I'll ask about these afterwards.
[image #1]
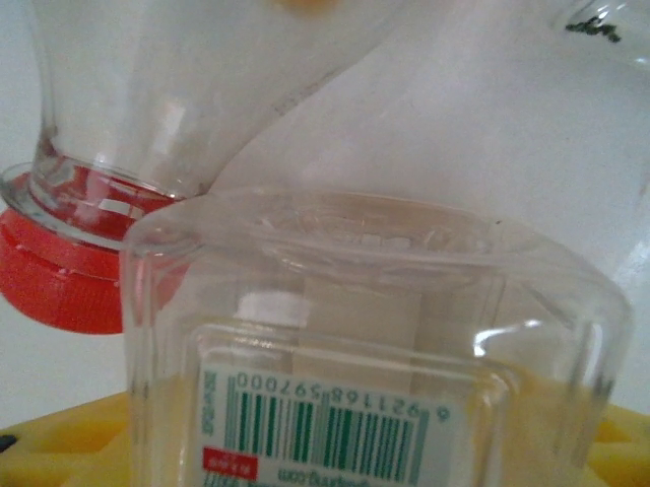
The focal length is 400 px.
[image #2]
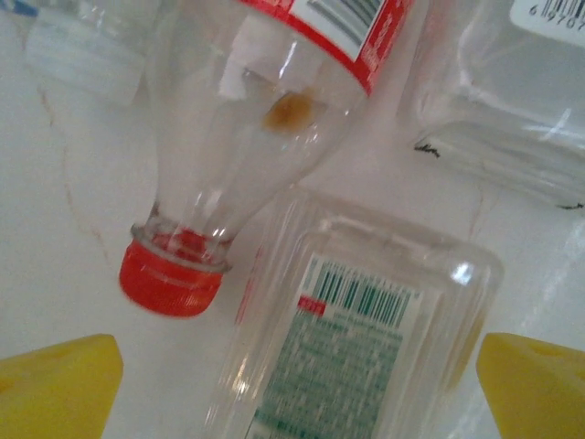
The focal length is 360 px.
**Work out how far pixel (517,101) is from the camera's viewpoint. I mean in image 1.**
Approximately 0.079 metres.

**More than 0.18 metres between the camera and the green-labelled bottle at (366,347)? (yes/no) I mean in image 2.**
No.

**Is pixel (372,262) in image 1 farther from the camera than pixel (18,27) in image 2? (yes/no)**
No.

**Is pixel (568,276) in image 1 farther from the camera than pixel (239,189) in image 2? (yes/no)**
No.

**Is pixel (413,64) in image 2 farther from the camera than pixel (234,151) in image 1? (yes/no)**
Yes.

